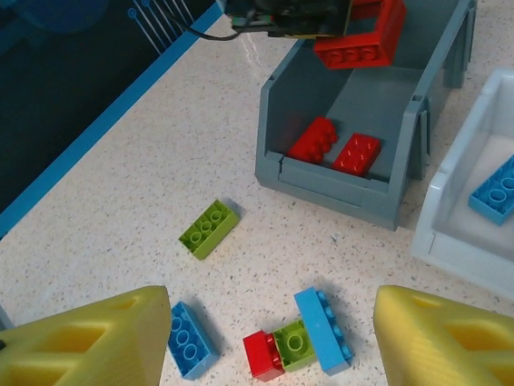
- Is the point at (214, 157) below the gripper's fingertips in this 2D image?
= no
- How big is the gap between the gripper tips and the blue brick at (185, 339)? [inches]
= 11.1
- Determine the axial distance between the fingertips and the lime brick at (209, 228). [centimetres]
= 26.5
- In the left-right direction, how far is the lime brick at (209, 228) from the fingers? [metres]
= left by 0.067
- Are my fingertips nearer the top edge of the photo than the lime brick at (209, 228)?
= no
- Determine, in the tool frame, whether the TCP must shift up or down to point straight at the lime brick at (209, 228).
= down
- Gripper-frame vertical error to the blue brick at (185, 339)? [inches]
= down by 8.6
